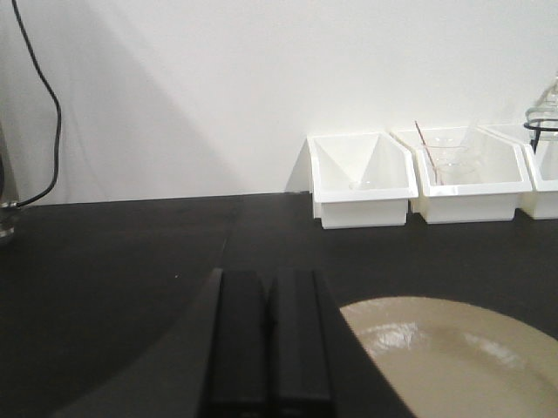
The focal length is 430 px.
Q1. What is the depth value of the spot at pixel (517, 163)? Report lengths in centimetres. Roughly is fine.
A1. 65 cm.

Q2. How far do you reckon the spot at pixel (57, 313) is from the spot at pixel (19, 109)? Report lengths in centimetres. Roughly is fine.
A2. 52 cm.

Q3. How far off is the spot at pixel (19, 109) from whoever took this picture? Report lengths in centimetres. Roughly is fine.
A3. 86 cm.

Q4. Find the real distance, not the image one, between the spot at pixel (517, 163) and the spot at pixel (312, 322). Report lengths in centimetres. Roughly is fine.
A4. 67 cm.

Q5. distance camera the spot at pixel (312, 322)
Report lengths in centimetres. Roughly is fine.
A5. 9 cm.

Q6. Find the depth of the spot at pixel (446, 117). Report lengths in centimetres. Roughly is fine.
A6. 83 cm.

Q7. If I'm looking through this camera, how far away is the spot at pixel (368, 326)? Report lengths in centimetres. Roughly is fine.
A7. 37 cm.

